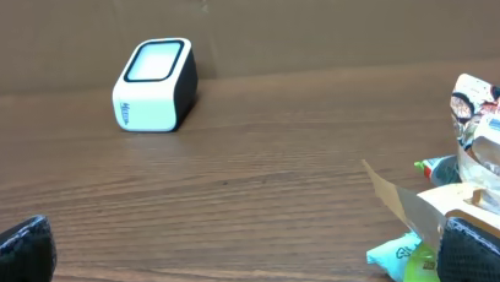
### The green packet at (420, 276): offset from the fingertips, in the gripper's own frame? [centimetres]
You'd move 9.5 centimetres right, 10.7 centimetres down and 8.1 centimetres forward.

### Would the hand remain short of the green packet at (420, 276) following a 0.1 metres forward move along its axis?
No

